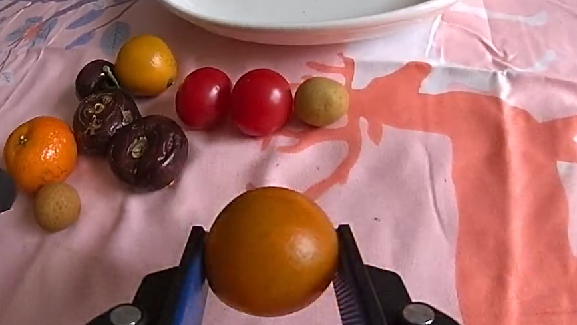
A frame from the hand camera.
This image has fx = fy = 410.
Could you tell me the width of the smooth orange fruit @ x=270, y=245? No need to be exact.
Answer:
4 cm
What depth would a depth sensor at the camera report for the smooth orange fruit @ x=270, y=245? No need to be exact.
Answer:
About 10 cm from the camera.
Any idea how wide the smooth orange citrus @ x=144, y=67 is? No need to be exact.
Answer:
Somewhere near 4 cm.
